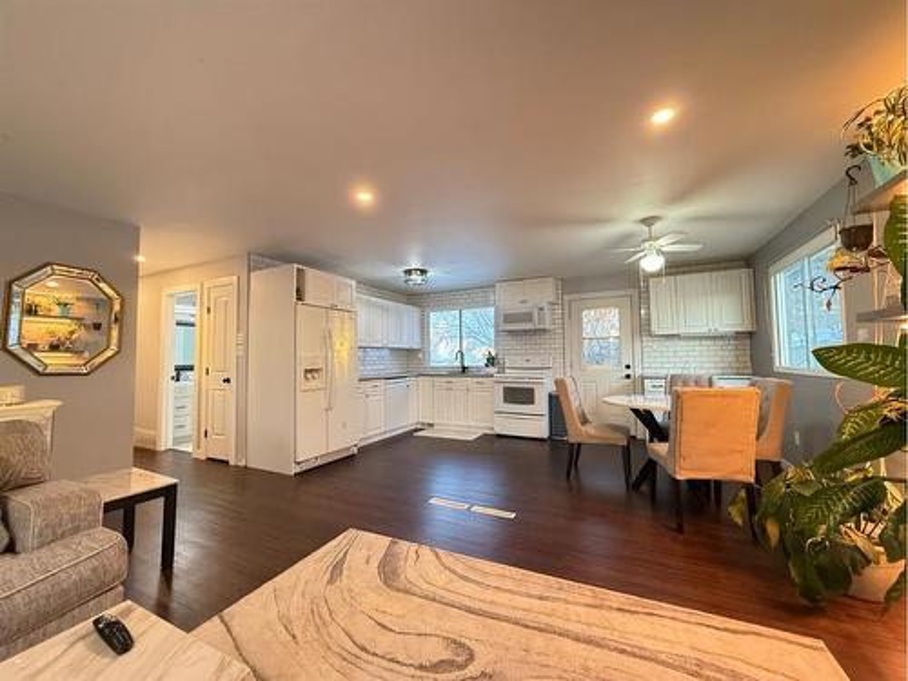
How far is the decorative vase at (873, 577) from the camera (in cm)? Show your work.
Opposite edges: (884, 557), (858, 599)
Actual span across the line of sight ≈ 23.2 cm
Apparent span = √((884 − 858)² + (599 − 557)²) = 49 px
Focal length ≈ 380 px
Distance from the camera = focal length × actual span / apparent span = 380 × 23.2 / 49 = 179.9 cm
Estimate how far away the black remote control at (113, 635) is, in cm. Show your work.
Opposite edges: (99, 615), (129, 651)
Actual span across the line of sight ≈ 11.8 cm
Apparent span = √((129 − 99)² + (651 − 615)²) = 47 px
Distance from the camera = focal length × actual span / apparent span = 380 × 11.8 / 47 = 95.4 cm
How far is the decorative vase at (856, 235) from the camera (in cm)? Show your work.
Opposite edges: (838, 237), (874, 237)
Actual span across the line of sight ≈ 15.3 cm
Apparent span = 874 − 838 = 36 px
Distance from the camera = focal length × actual span / apparent span = 380 × 15.3 / 36 = 161.5 cm
